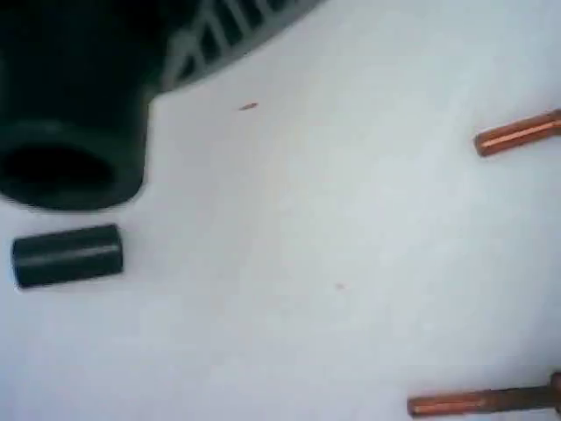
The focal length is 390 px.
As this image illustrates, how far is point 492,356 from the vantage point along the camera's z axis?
0.859ft

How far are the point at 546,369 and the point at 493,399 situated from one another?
42mm

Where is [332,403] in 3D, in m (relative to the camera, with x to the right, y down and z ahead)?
(0.027, 0.126, 0.258)

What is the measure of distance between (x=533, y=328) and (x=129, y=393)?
28.0cm

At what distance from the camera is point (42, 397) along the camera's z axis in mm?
280

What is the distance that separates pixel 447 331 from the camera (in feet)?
0.897

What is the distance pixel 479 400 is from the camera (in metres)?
0.248

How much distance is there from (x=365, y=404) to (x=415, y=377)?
1.46 inches

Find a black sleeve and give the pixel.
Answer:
(65, 140)

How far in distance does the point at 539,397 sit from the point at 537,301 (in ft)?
0.210

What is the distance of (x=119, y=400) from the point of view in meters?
0.273

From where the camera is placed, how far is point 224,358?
0.920 feet

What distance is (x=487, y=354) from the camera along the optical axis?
0.862 feet

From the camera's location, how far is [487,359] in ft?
0.858

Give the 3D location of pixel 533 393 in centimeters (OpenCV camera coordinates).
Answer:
(15.2, 11.4, 24.6)
